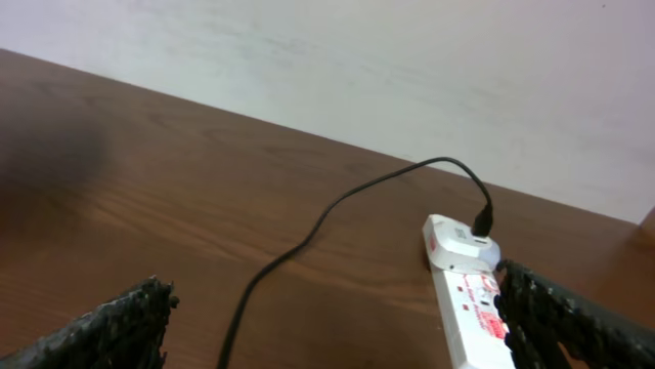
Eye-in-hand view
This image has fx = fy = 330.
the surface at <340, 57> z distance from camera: 553 millimeters
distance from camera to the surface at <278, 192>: 416 millimeters
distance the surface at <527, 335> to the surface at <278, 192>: 351 millimeters
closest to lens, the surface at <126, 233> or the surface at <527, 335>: the surface at <527, 335>
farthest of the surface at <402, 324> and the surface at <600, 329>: the surface at <402, 324>
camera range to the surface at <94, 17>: 585 millimeters
